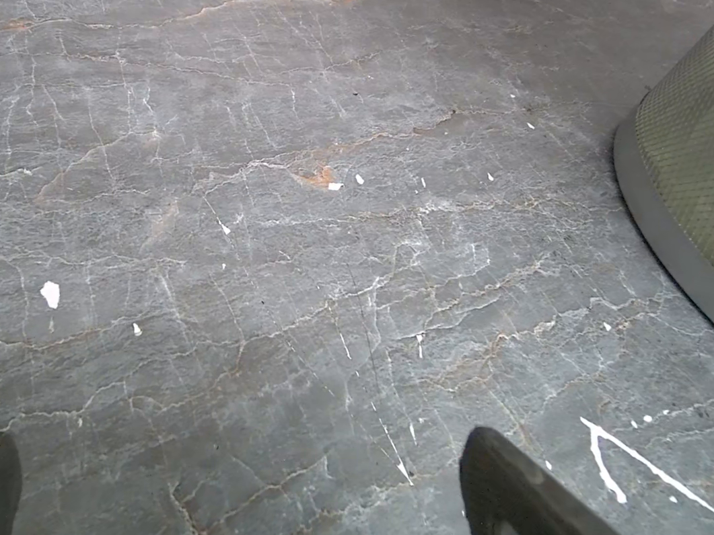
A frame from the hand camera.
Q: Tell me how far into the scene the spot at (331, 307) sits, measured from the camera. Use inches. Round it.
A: About 7 inches.
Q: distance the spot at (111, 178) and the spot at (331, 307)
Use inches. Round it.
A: About 4 inches.
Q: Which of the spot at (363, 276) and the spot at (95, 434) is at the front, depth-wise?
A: The spot at (95, 434).
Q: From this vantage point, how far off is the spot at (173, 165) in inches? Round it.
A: About 7 inches.
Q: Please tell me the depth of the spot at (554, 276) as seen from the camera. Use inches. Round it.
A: About 9 inches.
